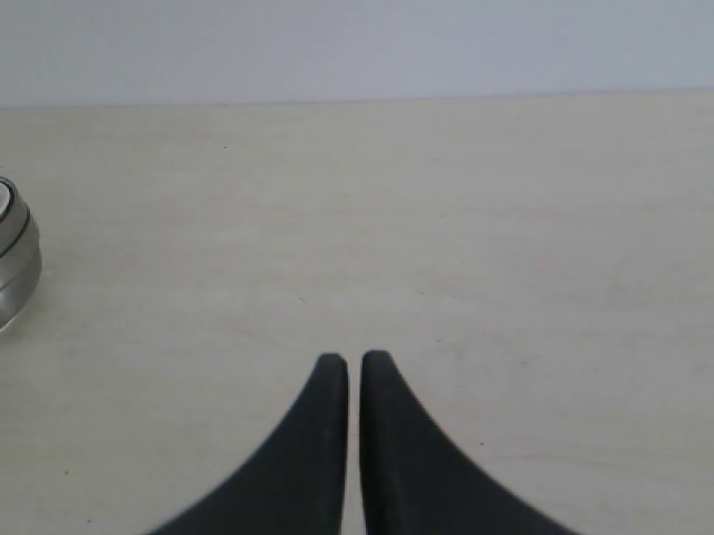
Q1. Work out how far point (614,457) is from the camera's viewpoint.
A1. 281mm

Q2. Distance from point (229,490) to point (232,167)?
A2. 522mm

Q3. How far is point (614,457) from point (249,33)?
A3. 561mm

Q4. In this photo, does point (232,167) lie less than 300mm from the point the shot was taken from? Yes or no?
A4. no

